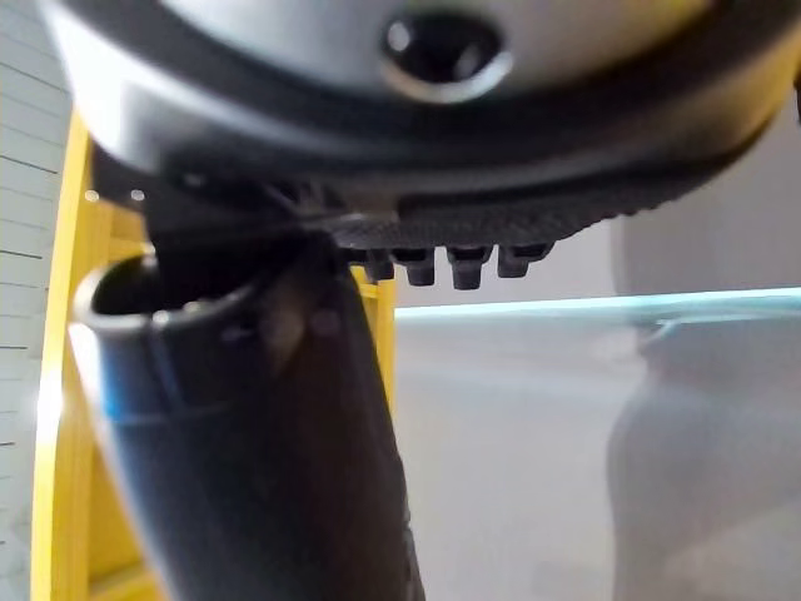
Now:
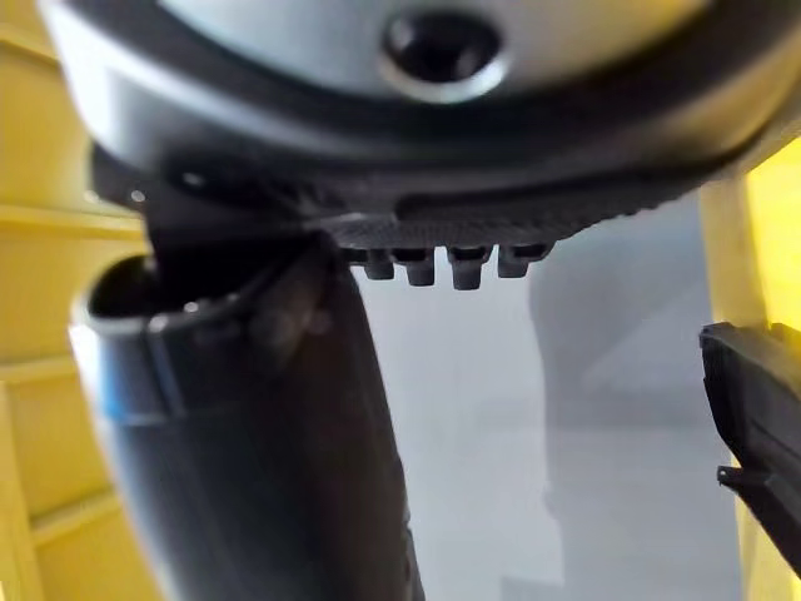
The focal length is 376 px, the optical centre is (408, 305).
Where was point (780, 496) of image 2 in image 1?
out of view
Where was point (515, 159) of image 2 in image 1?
on the gripper
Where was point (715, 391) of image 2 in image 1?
out of view
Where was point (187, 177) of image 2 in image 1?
on the gripper
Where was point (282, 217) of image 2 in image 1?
on the gripper
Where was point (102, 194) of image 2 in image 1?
on the gripper
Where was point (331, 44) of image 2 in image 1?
moved
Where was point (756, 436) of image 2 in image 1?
out of view
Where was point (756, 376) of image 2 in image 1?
out of view
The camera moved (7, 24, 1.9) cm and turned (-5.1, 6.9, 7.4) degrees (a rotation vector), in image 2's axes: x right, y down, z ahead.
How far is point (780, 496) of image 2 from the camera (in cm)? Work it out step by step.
Same point in image 1: out of view, so can't triangulate
Depth: about 7.4 cm
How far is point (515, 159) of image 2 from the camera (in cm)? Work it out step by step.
Same point in image 1: it moves with the camera, so can't triangulate
Depth: about 6.1 cm
